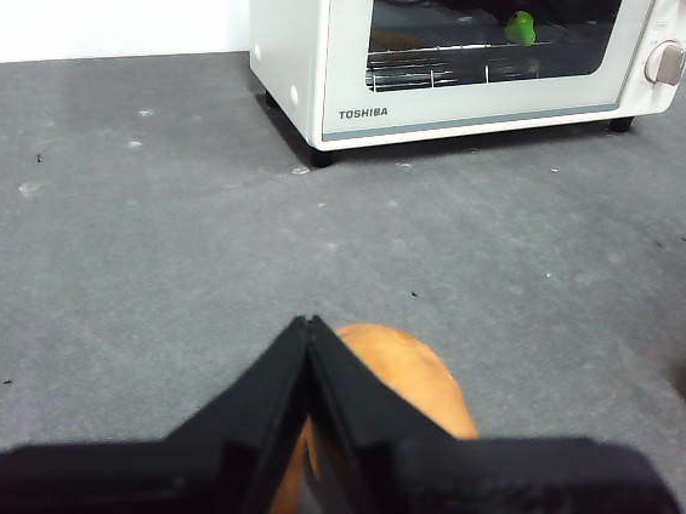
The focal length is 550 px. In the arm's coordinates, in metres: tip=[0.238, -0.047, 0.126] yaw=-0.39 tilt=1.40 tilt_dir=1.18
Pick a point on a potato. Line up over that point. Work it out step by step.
Potato: pixel (407, 375)
Where the gripper would land: below the image
Gap right in the image ≈ 0.039 m
Gap up in the image ≈ 0.058 m
Image right, in the arm's axes = (cos(yaw), sin(yaw)) = (cos(-0.39), sin(-0.39)) = (0.925, -0.380)
Image up, in the arm's axes = (-sin(yaw), cos(yaw)) = (0.380, 0.925)
Move = gap right × image right + gap up × image up = 0.039 × (0.925, -0.380) + 0.058 × (0.380, 0.925) = (0.058, 0.039) m
Goal = tip + move = (0.238, -0.047) + (0.058, 0.039) = (0.296, -0.008) m
Length of the move = √(0.058² + 0.039²) = 0.070 m
Already lined up (within 0.02 m)? 0.070 ≥ 0.02, so no
